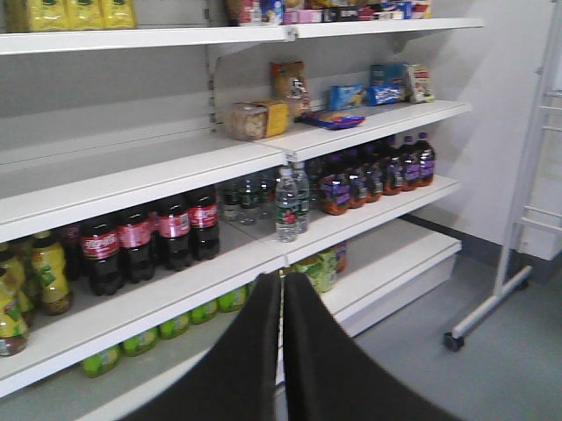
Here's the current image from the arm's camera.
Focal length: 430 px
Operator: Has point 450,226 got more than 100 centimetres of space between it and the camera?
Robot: Yes
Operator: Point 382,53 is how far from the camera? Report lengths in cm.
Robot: 177.0 centimetres
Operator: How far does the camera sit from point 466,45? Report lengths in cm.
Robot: 175.2 centimetres
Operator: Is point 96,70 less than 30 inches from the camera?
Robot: No
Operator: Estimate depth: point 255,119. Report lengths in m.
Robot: 1.176 metres
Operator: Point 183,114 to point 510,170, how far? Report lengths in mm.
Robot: 1320 millimetres
